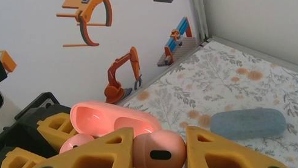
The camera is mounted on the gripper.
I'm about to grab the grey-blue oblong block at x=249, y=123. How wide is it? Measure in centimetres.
6.1 centimetres.
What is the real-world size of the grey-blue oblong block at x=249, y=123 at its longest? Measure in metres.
0.160 metres.
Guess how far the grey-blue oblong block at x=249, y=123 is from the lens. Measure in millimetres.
518 millimetres.
